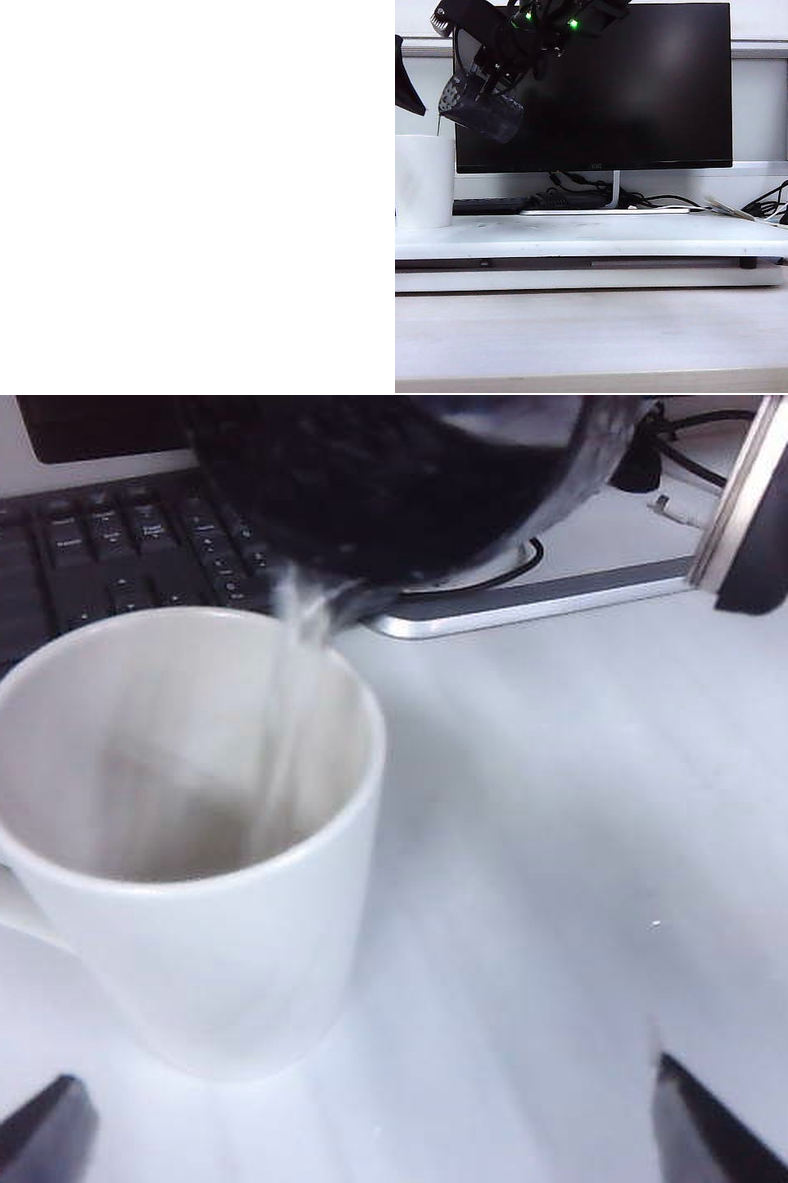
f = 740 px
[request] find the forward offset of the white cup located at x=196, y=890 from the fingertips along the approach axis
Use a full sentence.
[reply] For the fingertips to be even with the white cup located at x=196, y=890, the arm must advance 45 millimetres.
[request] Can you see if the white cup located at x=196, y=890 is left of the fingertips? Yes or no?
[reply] yes
